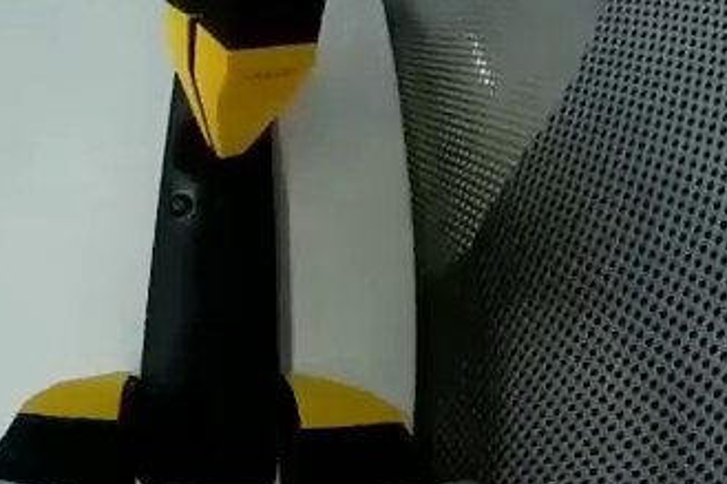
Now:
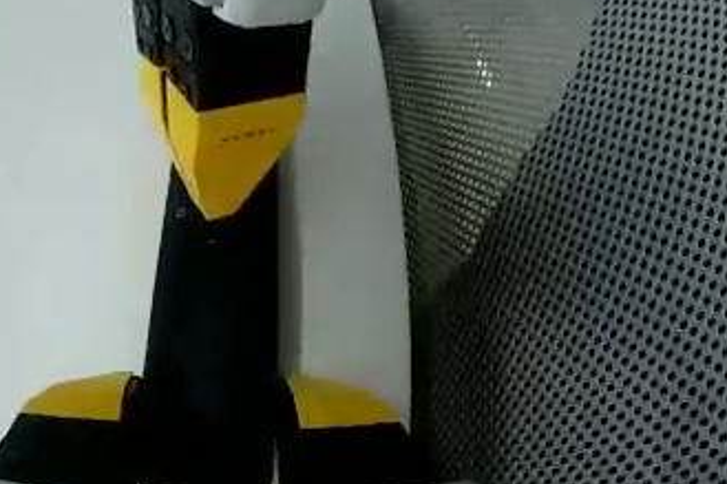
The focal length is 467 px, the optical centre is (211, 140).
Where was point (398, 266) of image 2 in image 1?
[404, 252]
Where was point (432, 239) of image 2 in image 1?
[436, 228]
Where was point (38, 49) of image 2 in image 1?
[50, 29]
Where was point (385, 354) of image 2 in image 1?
[389, 339]
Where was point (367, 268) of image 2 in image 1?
[373, 253]
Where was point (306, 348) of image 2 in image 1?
[311, 329]
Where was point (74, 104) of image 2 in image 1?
[84, 84]
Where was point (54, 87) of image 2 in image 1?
[65, 66]
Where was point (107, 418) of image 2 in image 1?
on the gripper
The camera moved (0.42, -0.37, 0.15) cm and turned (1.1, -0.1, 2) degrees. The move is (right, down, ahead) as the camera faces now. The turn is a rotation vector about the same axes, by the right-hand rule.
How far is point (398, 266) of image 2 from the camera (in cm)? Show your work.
Same point in image 1: (404, 252)
Lens distortion: too large to triangulate
Depth by eye ≈ 14.2 cm
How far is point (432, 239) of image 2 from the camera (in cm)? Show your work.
Same point in image 1: (436, 228)
Lens distortion: too large to triangulate
Depth by eye ≈ 15.5 cm
